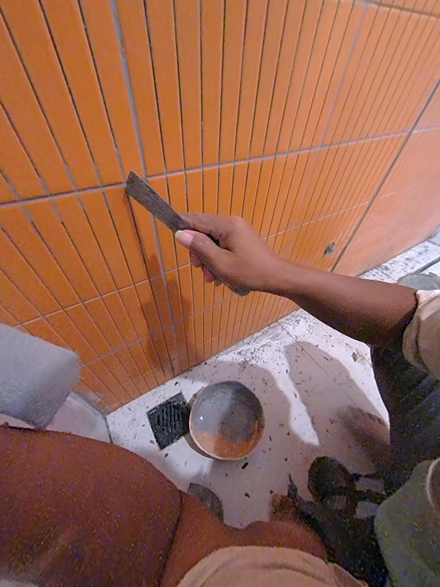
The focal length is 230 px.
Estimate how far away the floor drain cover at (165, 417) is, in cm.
62.9
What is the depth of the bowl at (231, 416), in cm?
61.0
